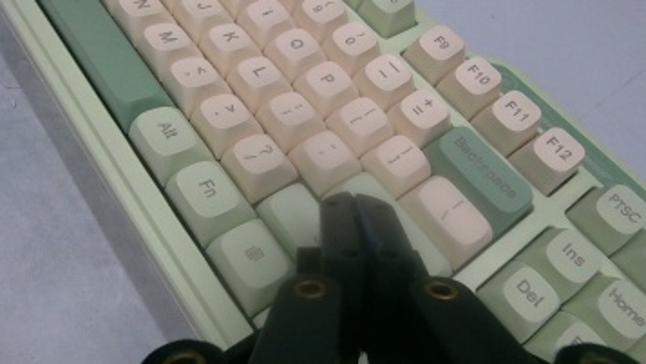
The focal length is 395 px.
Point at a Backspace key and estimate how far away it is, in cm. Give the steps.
Location: (484, 178)
Edge pixels: (443, 136), (517, 220)
Span in the image = sqrt((517 - 443)^2 + (220 - 136)^2) = 112 px
Physical span: about 3.5 cm
Distance from the camera = focal length * physical span / span in the image = 395 * 3.5 / 112 = 12.3 cm
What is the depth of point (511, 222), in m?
0.123
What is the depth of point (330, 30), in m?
0.146
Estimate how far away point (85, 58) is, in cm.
12.8
